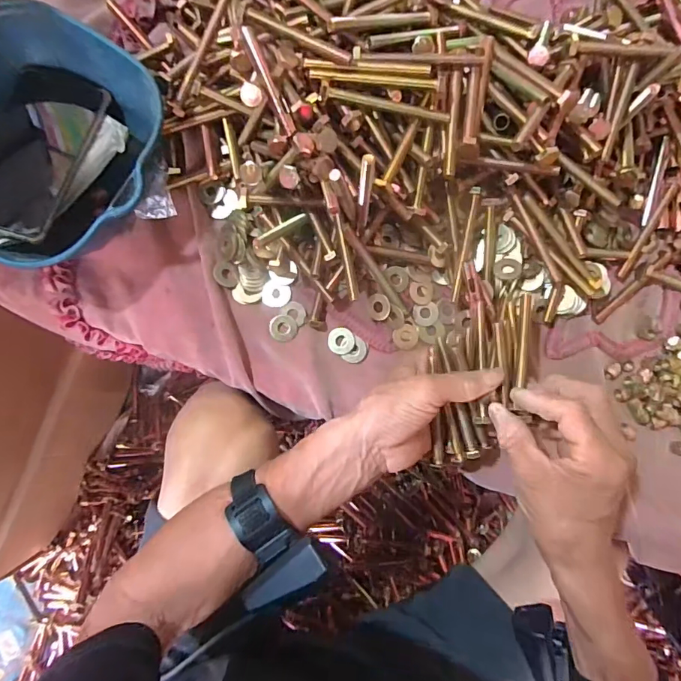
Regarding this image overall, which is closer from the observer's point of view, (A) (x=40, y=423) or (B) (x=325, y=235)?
(B) (x=325, y=235)

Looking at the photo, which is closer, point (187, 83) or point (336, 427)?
point (336, 427)

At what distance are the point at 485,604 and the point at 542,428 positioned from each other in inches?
10.78

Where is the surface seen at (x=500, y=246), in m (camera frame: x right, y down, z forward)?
(0.149, -0.088, 0.425)

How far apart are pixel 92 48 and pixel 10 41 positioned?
0.065 meters

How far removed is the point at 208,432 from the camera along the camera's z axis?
380 millimetres

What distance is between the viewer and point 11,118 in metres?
0.404

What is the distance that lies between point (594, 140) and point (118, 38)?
44.2cm

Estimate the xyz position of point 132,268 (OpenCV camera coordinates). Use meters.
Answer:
(-0.186, -0.064, 0.407)

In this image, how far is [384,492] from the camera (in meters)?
0.699

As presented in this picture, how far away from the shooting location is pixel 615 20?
14.94 inches

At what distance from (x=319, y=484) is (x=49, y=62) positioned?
0.419 m

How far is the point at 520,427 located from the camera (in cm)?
35.0

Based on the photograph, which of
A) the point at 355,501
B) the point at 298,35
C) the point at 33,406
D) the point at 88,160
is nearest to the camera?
the point at 298,35

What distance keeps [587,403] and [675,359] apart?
16.0cm

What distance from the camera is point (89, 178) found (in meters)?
0.391

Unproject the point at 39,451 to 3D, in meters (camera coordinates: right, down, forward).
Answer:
(-0.429, 0.159, 0.650)

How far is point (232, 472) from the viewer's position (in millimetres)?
383

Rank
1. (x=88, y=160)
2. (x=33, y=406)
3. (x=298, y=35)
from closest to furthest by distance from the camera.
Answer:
(x=298, y=35)
(x=88, y=160)
(x=33, y=406)

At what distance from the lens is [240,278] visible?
16.66 inches

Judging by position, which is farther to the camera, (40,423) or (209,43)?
(40,423)

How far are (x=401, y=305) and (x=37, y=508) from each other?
636 mm

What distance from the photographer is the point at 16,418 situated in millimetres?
566
